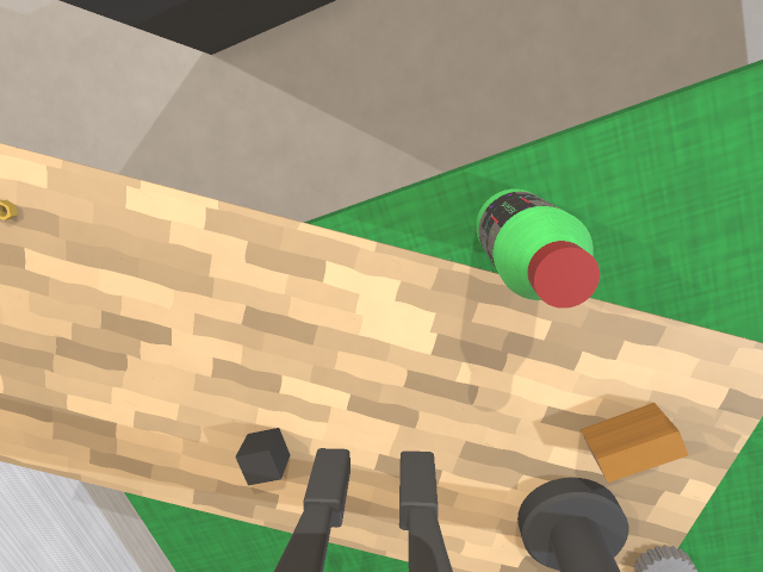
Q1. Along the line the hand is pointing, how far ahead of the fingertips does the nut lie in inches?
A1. The approach-axis offset between the TCP and the nut is 9in.

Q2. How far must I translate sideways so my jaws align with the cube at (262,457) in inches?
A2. Compared with the fingertips, the cube at (262,457) sits off to the side by 4in left.

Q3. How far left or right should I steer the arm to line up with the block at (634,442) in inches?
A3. The TCP must translate sideways to align with the block at (634,442), by 7in right.

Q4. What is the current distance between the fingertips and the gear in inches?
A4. Distance from the claw tips to the gear is estimated at 17in.

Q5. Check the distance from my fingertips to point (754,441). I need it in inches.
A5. Distance from the claw tips to point (754,441) is estimated at 16in.

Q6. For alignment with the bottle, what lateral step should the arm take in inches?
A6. The sideways correction needed to align the end effector with the bottle is 3in right.

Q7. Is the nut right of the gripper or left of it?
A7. With respect to the fingers, the nut is located on the left.

